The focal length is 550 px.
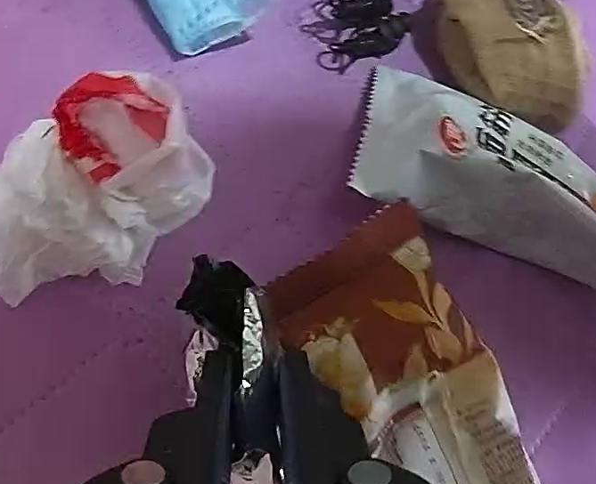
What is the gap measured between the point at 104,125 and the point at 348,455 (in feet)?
0.279

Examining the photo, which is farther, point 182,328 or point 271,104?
point 271,104

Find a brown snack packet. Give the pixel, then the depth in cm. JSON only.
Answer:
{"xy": [404, 359], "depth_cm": 14.0}

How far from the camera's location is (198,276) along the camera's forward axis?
0.133 m

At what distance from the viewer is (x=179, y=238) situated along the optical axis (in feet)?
0.520

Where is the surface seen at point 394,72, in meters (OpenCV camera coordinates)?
(0.037, -0.064, 0.199)

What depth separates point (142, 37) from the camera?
182 mm

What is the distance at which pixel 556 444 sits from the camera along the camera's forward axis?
164 mm

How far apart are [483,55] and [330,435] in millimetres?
152

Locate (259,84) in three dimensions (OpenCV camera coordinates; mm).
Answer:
(-13, -55, 186)

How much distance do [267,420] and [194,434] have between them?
2.5cm

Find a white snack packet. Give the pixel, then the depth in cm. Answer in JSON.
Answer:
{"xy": [509, 190], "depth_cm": 16.2}

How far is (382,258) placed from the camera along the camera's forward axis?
0.153 meters

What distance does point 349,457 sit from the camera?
0.284ft

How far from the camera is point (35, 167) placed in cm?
11.5

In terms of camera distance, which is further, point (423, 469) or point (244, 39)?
point (244, 39)

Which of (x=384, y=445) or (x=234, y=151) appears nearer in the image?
(x=384, y=445)

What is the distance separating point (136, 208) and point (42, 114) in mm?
70

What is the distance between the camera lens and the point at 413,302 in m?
0.145
